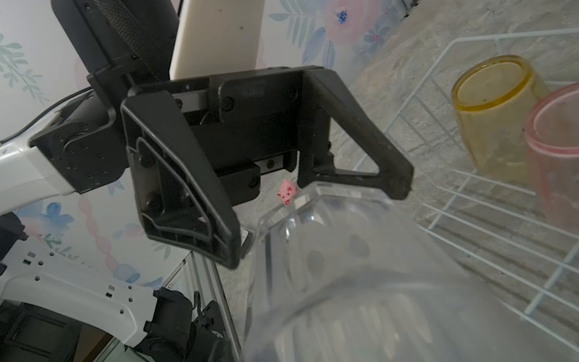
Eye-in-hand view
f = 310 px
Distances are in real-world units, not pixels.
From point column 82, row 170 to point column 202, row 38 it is sixteen centimetres.
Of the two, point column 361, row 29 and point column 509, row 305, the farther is point column 361, row 29.
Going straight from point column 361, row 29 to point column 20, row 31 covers seventy centimetres.
